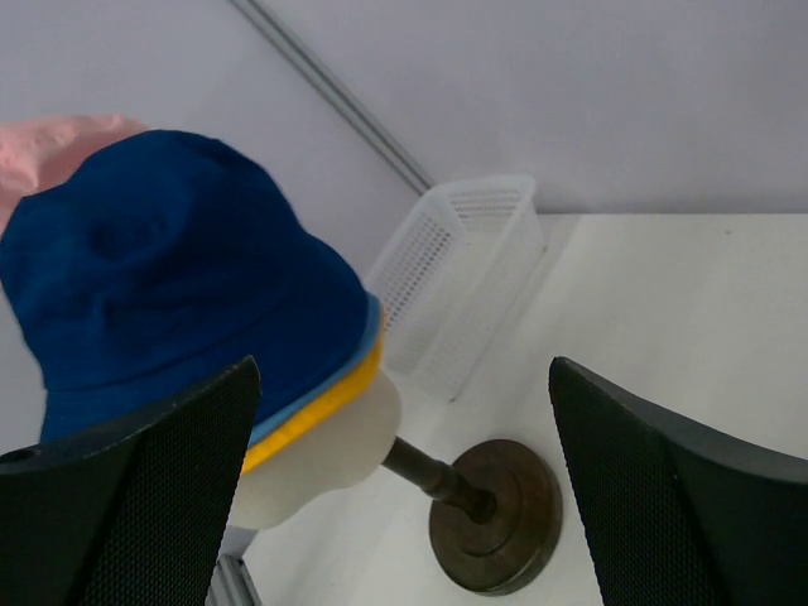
If you push the navy hat @ (167, 265) sideways from its right side, as seen from the camera, does it move away from the gripper or toward the gripper?

Away from the gripper

Which direction should a lid resting on the navy hat @ (167, 265) be shifted in the image to cover the pink hat @ (43, 150) instead, left or right?

Left

